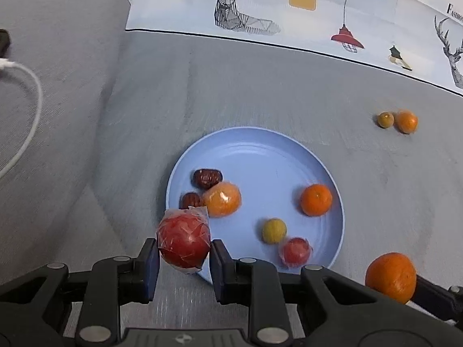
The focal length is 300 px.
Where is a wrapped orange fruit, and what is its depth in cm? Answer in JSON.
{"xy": [222, 199], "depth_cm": 29.6}
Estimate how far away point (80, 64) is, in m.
0.269
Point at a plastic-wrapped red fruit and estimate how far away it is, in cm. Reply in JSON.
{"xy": [184, 240], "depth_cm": 14.2}
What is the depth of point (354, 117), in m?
0.411
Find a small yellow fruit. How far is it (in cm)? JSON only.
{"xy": [274, 230], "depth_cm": 29.5}
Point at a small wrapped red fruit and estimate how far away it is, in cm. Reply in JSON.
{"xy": [296, 251], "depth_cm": 28.0}
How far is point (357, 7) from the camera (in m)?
0.493
